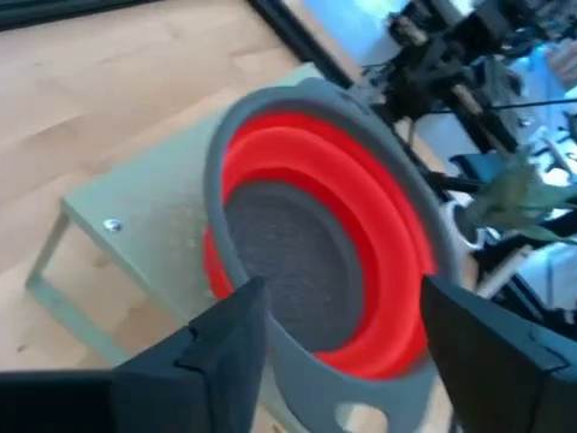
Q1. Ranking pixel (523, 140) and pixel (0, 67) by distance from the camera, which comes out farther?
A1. pixel (523, 140)

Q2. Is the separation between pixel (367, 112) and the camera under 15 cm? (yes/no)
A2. no

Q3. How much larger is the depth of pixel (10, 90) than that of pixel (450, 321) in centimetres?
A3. 30.5 cm

